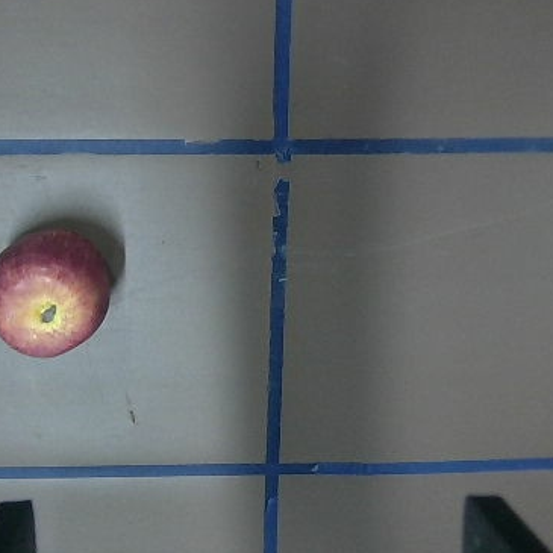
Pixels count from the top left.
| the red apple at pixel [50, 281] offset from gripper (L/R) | Left 3.8in. |
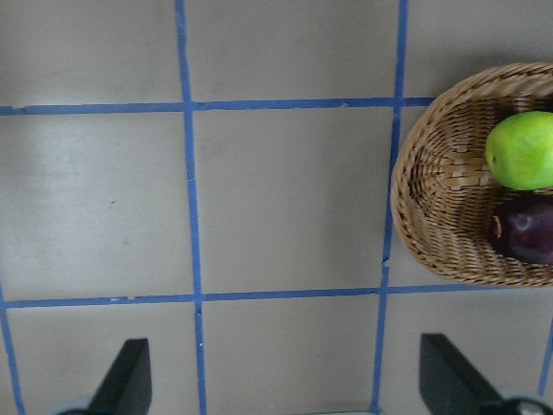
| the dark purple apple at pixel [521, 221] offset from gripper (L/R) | Right 11.2in. |
